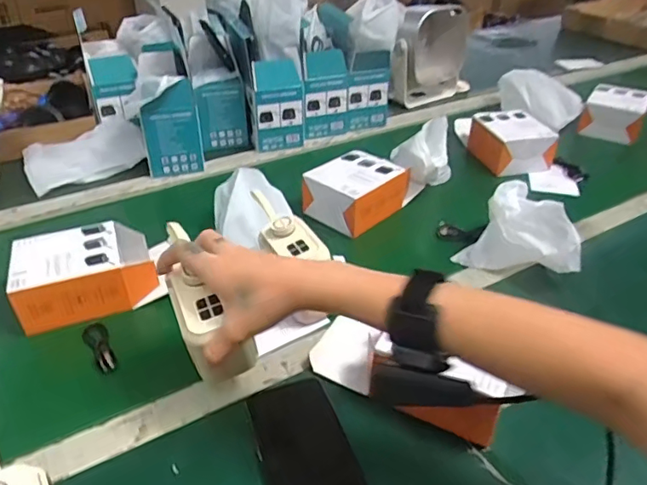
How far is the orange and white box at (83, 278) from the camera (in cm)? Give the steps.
Edge pixels: (6, 292), (151, 254)
Actual size ≈ 17.0 cm
Size in the image = √((151 - 6)² + (292 - 254)²) = 150 px
Focal length ≈ 530 px
Depth = focal length · actual size / size in the image = 530 · 17.0 / 150 = 60.1 cm
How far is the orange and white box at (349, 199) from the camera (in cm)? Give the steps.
Edge pixels: (301, 191), (407, 191)
Actual size ≈ 15.0 cm
Size in the image = 407 - 301 = 106 px
Depth = focal length · actual size / size in the image = 530 · 15.0 / 106 = 75.0 cm
